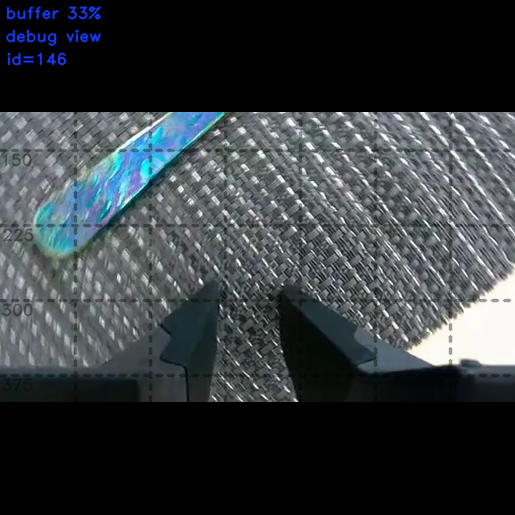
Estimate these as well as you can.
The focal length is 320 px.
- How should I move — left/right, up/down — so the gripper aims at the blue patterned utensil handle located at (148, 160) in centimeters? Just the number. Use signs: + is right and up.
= [-3.8, 4.6]
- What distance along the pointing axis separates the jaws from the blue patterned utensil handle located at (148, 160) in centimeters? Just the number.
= 1.6
